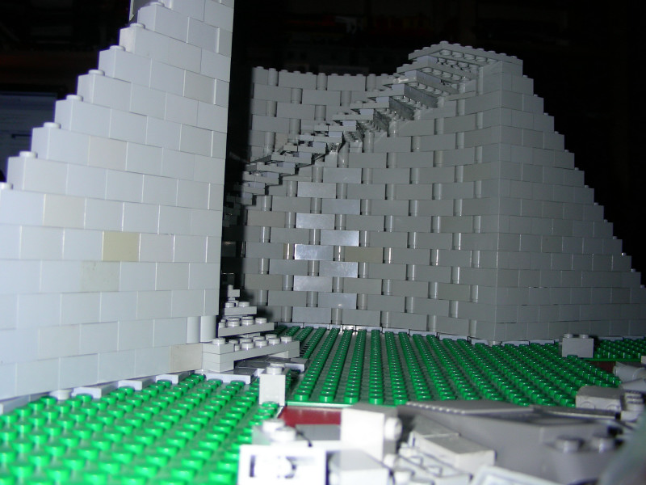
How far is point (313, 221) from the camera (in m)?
0.438
